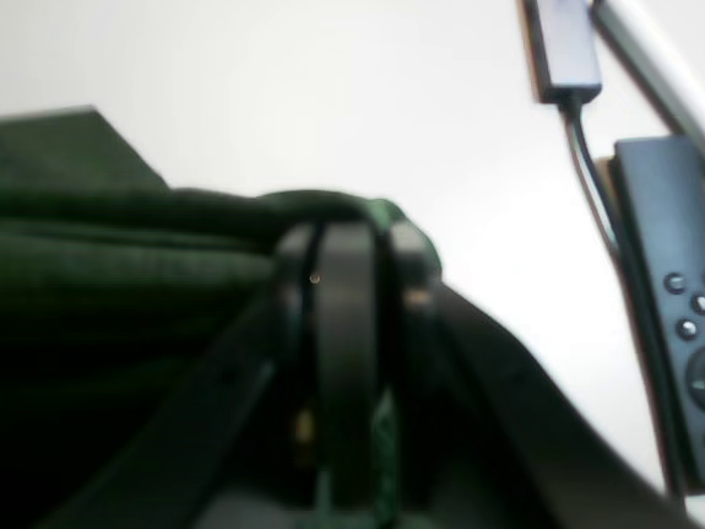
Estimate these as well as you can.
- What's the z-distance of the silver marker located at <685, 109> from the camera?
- 31.5 centimeters
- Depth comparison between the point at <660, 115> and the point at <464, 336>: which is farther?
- the point at <660, 115>
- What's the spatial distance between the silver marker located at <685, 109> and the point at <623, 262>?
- 8.1 centimeters
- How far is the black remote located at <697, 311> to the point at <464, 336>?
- 23.0 centimeters
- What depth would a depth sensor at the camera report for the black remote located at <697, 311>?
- 27.8 centimeters
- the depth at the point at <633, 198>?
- 29.6 centimeters
